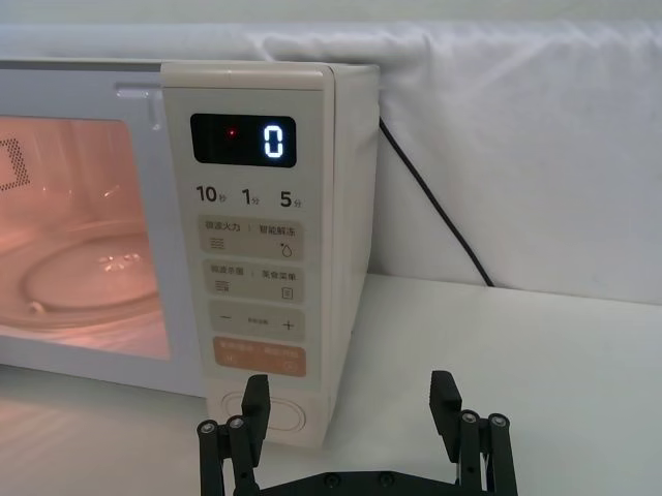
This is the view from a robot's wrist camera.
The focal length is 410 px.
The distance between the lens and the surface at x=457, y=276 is 526 millimetres.
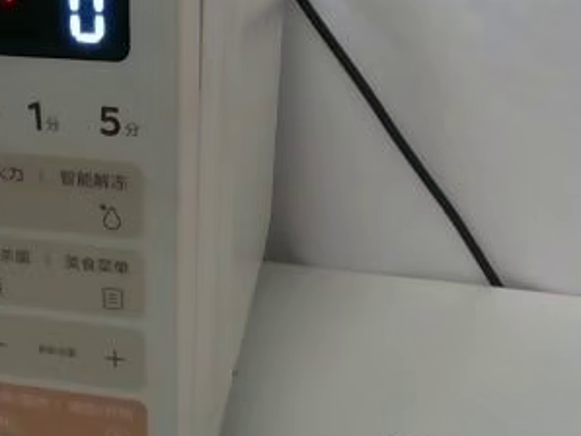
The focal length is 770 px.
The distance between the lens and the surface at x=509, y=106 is 482 millimetres.
